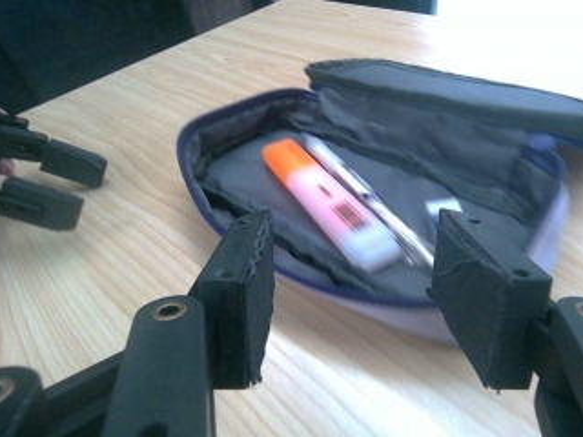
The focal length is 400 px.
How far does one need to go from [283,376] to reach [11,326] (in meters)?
0.155

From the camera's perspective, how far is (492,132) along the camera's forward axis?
0.698 ft

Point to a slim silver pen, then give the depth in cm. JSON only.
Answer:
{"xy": [357, 186], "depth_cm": 23.1}

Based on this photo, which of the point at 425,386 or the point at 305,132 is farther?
the point at 305,132

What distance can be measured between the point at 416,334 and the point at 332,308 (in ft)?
0.136

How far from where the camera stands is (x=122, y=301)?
0.222 m

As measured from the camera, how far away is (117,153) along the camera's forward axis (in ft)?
1.114

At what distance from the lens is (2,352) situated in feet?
0.696

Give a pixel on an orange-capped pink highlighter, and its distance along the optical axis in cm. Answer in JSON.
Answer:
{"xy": [332, 206], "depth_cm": 21.0}

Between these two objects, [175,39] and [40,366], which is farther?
[175,39]

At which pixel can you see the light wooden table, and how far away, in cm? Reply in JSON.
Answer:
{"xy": [90, 274], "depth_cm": 24.2}

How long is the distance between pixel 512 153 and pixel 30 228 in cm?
31.3

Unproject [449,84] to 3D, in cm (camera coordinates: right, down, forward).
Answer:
(11.2, -9.6, 27.3)

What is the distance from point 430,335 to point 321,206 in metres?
0.086

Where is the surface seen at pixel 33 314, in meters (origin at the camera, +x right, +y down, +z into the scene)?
(-0.140, 0.052, 0.227)

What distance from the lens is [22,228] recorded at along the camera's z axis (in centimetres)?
28.8

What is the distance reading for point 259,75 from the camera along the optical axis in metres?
0.405

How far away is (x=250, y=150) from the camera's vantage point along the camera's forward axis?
0.938 feet

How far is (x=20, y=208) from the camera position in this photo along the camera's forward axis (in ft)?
0.775

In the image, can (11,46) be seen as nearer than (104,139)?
No
